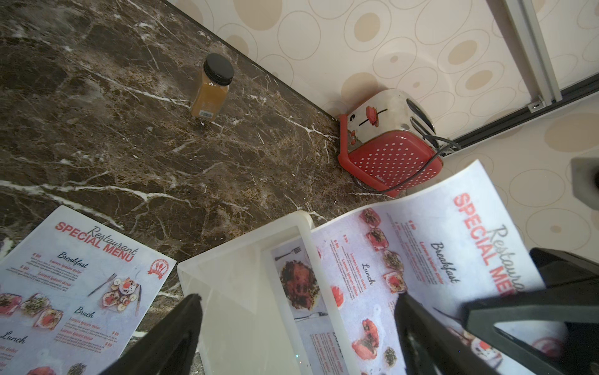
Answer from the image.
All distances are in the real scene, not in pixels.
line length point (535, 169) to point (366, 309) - 78.1 cm
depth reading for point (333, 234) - 17.4 cm
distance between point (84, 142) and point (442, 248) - 40.6 cm
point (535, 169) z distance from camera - 60.3 cm
